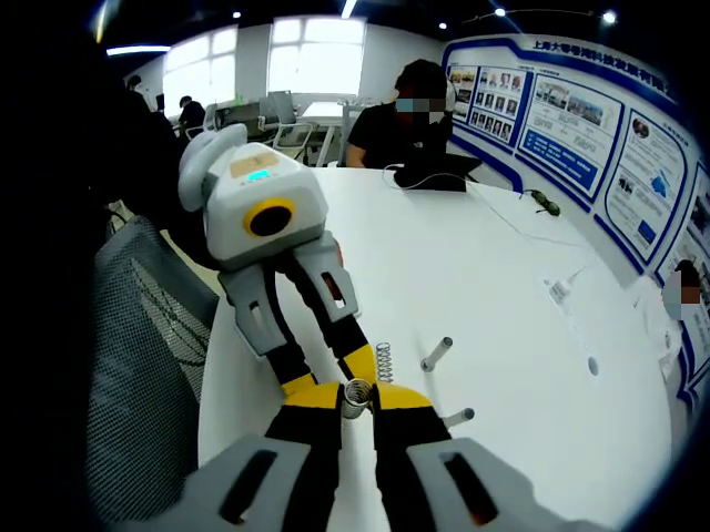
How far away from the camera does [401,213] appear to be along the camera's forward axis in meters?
0.478

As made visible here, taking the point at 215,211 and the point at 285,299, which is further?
the point at 285,299

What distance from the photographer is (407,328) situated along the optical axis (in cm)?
27.9

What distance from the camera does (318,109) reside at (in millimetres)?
2084

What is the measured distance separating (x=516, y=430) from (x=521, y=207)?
2.415 ft

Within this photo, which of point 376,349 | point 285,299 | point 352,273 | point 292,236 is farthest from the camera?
point 352,273

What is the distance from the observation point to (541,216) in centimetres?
64.0

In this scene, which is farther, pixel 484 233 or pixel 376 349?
pixel 484 233

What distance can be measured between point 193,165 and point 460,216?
1.763 feet

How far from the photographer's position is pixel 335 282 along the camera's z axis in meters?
0.156

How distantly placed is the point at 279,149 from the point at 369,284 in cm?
203.8

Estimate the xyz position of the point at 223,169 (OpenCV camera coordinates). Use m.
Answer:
(-0.072, -0.055, 0.100)

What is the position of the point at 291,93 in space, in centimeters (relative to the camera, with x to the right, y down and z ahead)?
(-124.4, -329.8, 321.1)

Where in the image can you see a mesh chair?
(145,334)

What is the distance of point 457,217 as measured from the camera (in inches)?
19.80

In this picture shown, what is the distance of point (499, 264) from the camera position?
39.6 centimetres

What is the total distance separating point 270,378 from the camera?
0.214 m

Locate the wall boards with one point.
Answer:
[577,123]

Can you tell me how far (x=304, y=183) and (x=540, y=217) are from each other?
0.869 meters
